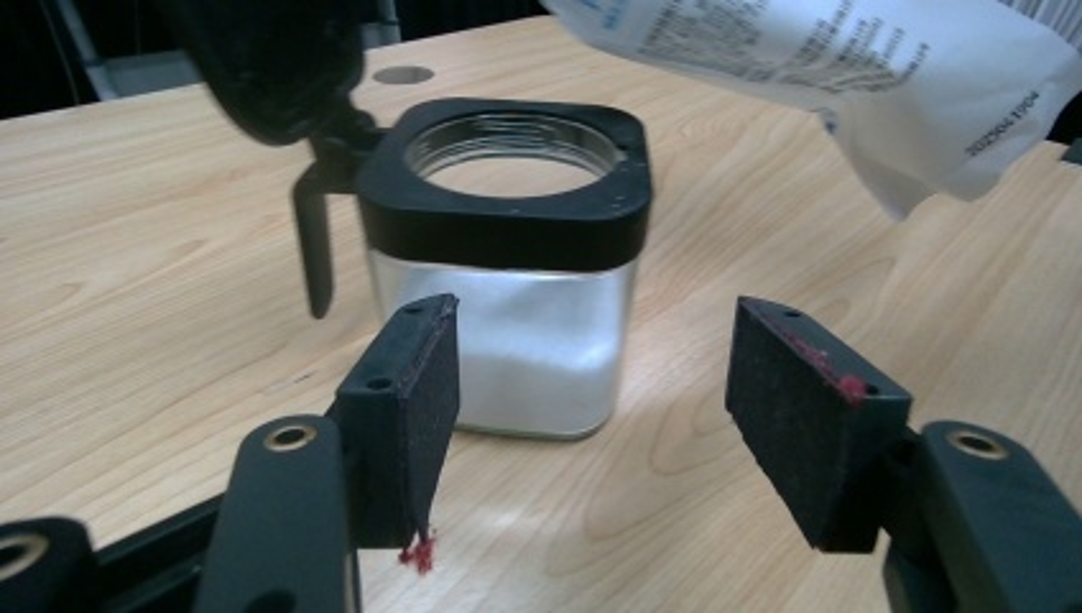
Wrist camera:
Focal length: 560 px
> What does the jar at 511,269 measure across in cm? Leave out the unit.
6.6
> Need to know how long the jar at 511,269 is before moving on. (Unit: cm) Leave out the unit.
10.3
> Give the depth of the jar at 511,269 relative to the camera. (Unit: cm) Leave out the unit.
13.1
